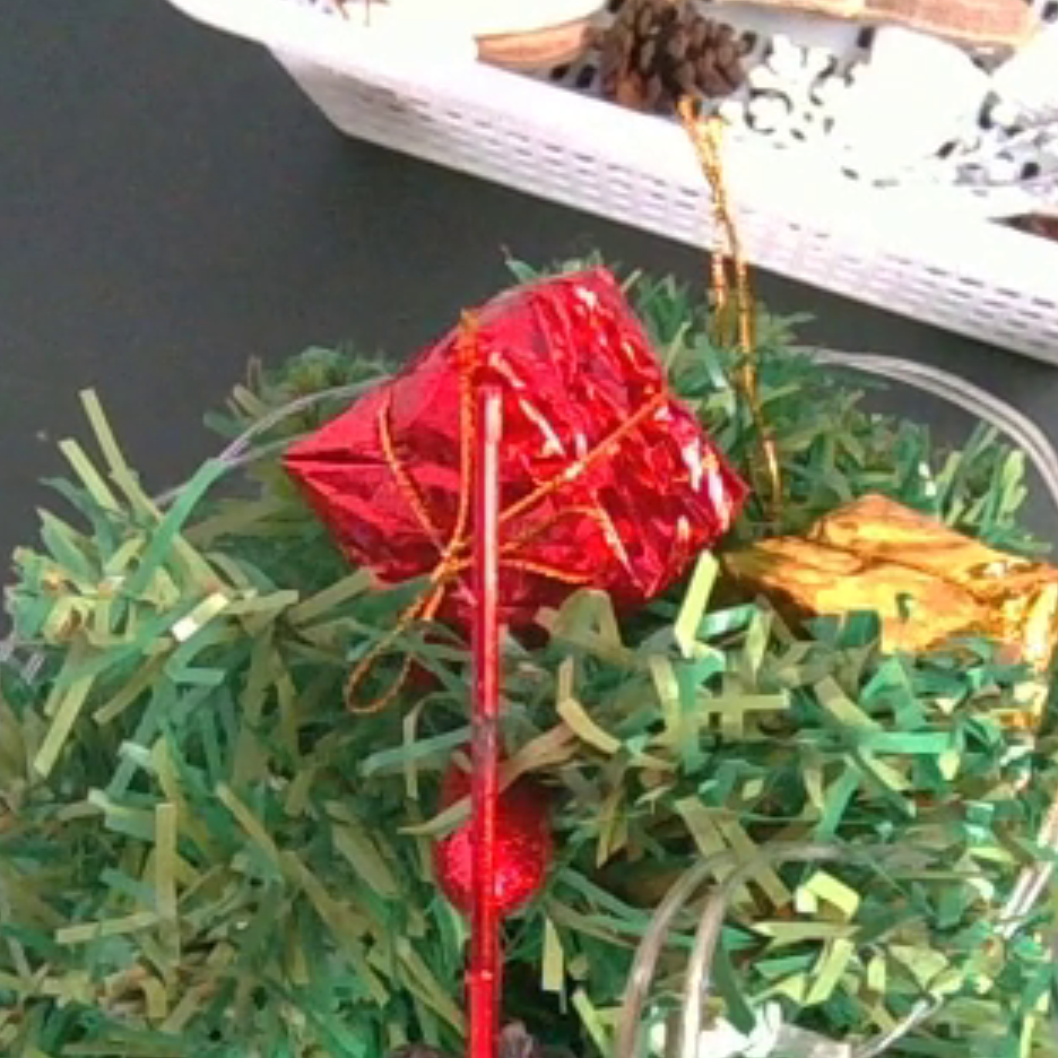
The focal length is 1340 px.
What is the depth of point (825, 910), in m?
0.144
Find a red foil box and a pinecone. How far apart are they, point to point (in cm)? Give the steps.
Red foil box: at (618, 490), depth ~ 14.0 cm
Pinecone: at (662, 52), depth ~ 43.1 cm
Offset in the image plane ~ 18.3 cm
Depth offset = 43.1 - 14.0 = 29.1 cm
Distance = sqrt(offset in the image plane**2 + depth offset**2) = sqrt(18.3**2 + 29.1**2) = 34.4 cm
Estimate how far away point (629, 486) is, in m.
0.140
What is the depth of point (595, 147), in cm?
34.7
